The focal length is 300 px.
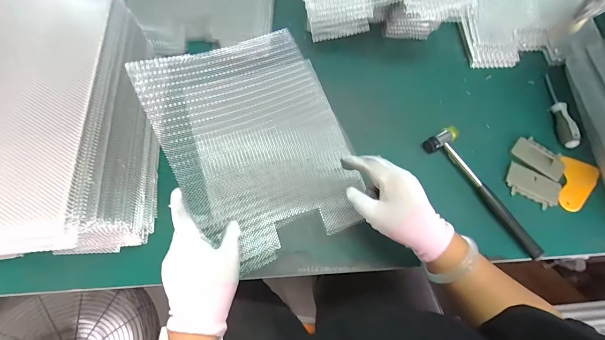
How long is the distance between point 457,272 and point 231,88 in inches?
15.62

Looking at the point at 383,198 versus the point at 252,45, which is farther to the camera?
the point at 252,45

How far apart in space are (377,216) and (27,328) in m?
0.898

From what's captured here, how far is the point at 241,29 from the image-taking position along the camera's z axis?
1.822ft

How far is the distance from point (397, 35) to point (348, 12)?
7.38 inches

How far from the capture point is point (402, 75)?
57.1 centimetres

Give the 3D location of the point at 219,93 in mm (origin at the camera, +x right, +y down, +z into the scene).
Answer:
(-122, -112, 444)

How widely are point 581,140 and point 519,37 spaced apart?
9.33 inches

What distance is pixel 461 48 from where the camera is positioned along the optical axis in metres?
0.622

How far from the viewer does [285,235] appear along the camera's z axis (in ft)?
1.539

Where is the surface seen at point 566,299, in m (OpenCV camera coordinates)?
(0.791, 0.388, 0.910)

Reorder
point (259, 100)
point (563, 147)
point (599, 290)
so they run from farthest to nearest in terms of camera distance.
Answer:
1. point (599, 290)
2. point (563, 147)
3. point (259, 100)

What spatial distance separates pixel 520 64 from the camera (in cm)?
60.3

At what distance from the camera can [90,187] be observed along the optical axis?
1.116 ft

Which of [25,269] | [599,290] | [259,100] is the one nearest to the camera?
[259,100]

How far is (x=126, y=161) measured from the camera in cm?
42.4

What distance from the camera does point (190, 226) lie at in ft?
1.148

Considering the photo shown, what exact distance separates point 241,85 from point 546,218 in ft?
2.151

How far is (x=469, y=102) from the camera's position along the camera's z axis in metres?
0.572

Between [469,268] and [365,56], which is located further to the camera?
[365,56]

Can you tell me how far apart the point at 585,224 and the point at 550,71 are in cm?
30.6

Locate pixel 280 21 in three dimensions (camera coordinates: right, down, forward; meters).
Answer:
(-0.045, -0.312, 0.634)

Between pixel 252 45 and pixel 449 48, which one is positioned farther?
pixel 449 48
